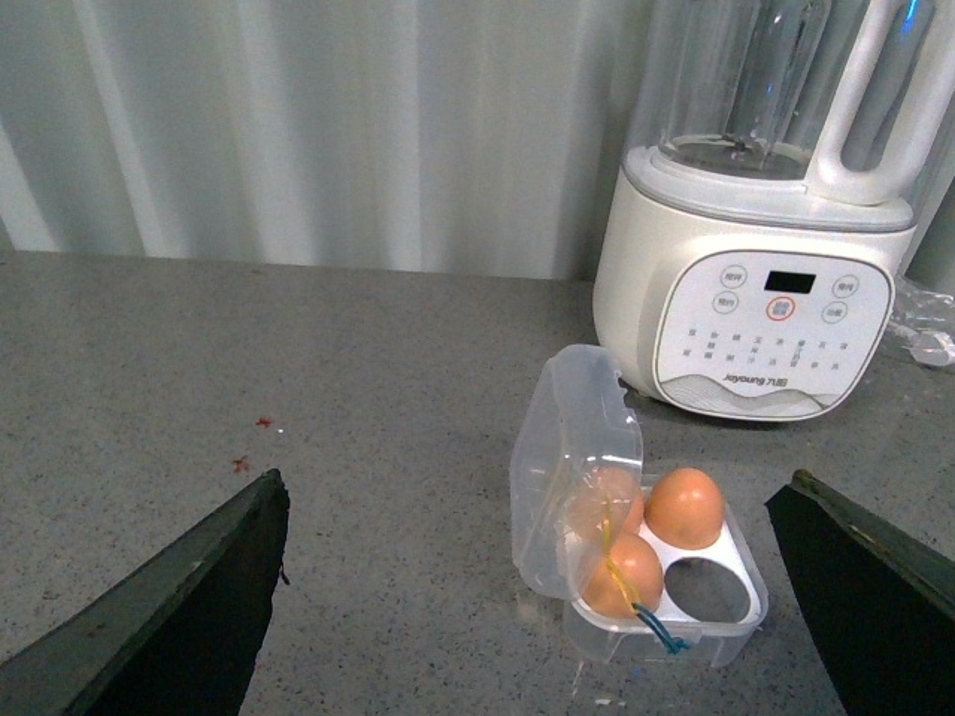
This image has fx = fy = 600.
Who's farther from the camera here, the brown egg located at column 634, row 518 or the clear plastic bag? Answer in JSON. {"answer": "clear plastic bag"}
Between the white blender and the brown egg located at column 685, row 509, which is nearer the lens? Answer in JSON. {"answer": "brown egg"}
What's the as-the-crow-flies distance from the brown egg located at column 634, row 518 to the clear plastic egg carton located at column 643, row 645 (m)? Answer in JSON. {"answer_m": 0.064}
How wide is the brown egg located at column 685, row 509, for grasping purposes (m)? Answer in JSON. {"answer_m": 0.041}
